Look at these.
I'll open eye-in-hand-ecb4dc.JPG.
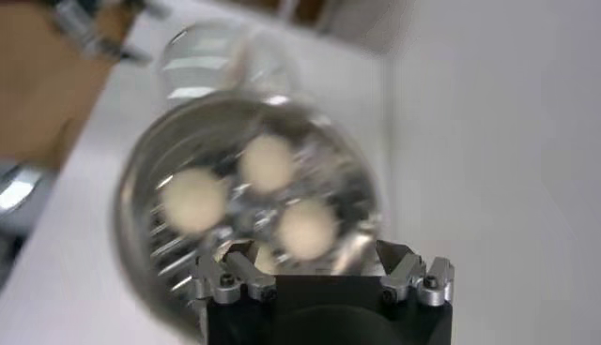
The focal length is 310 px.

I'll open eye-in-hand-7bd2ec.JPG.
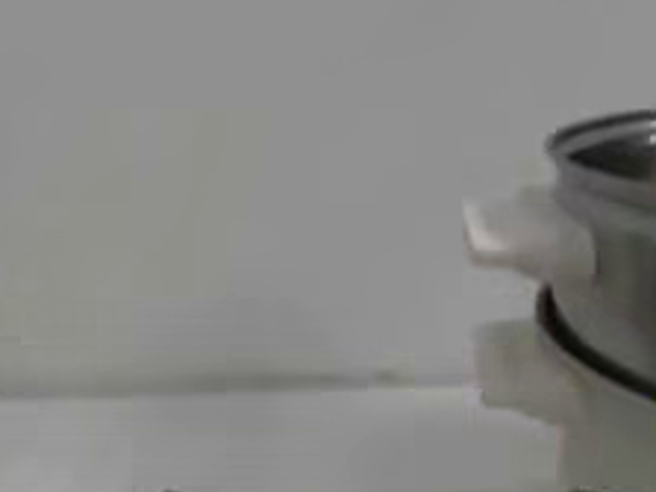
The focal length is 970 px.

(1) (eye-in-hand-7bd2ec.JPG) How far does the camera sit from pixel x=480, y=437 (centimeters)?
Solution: Around 63.3 cm.
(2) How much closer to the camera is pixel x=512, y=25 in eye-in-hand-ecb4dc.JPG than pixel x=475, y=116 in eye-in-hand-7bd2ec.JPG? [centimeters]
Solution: 23.1 cm.
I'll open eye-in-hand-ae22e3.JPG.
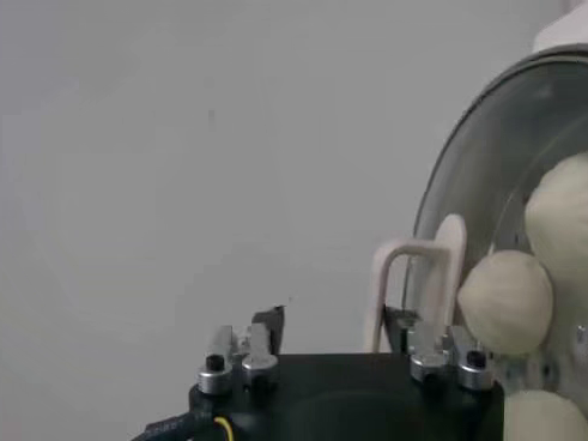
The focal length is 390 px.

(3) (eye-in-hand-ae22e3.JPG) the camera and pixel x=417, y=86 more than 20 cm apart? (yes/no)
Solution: Yes.
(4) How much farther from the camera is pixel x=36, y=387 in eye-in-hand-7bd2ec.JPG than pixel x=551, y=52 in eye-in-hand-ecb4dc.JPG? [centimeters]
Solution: 35.7 cm.
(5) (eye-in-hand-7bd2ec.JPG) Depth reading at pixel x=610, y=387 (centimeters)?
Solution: Around 34.7 cm.
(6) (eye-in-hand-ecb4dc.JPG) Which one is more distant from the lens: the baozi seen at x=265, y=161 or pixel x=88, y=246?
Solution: Pixel x=88, y=246.
